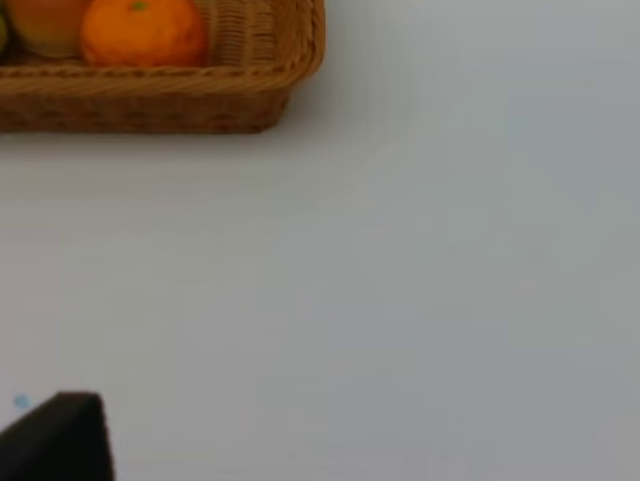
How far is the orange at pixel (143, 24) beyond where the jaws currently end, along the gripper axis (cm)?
approx. 40.6cm
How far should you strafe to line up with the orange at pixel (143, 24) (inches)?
left by 6.5in
